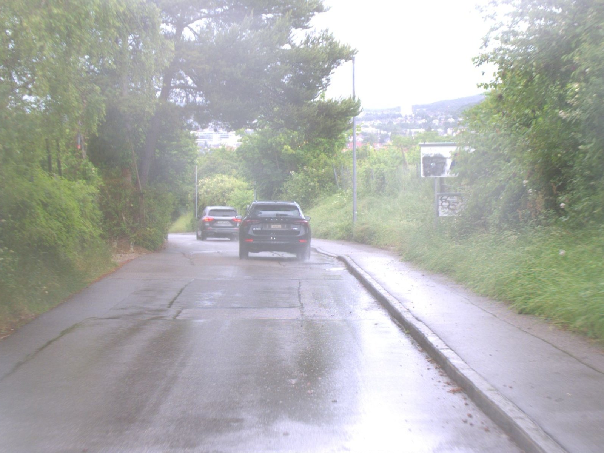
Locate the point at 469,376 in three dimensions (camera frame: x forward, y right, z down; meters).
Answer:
(10.49, 1.35, 1.21)

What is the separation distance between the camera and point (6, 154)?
469 inches

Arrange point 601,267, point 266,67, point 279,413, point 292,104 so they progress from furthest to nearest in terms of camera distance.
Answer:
point 292,104 → point 266,67 → point 601,267 → point 279,413

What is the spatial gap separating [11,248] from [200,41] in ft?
66.8

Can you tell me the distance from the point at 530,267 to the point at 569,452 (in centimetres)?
903

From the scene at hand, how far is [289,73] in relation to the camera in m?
36.8

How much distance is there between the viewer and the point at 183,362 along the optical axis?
40.5 feet

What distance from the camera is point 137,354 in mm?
12896

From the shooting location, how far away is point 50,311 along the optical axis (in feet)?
57.9

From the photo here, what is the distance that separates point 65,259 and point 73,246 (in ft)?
1.34

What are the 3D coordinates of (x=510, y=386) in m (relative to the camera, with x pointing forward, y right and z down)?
(9.62, 1.55, 1.18)

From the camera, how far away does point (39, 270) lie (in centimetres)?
1685

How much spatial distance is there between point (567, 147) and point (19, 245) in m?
8.46

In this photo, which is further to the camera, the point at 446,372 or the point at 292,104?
the point at 292,104

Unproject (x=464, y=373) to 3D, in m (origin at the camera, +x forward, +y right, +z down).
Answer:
(10.72, 1.35, 1.20)

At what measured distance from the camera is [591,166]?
17.2 m

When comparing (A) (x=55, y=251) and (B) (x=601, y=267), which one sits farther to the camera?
(A) (x=55, y=251)

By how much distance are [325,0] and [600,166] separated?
73.0ft

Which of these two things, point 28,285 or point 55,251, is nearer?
point 28,285

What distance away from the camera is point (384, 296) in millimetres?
20022

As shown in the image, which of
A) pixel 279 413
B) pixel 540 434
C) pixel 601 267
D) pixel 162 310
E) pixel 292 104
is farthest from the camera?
pixel 292 104

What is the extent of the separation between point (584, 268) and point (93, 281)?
843 cm

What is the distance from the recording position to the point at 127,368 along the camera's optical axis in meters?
12.1
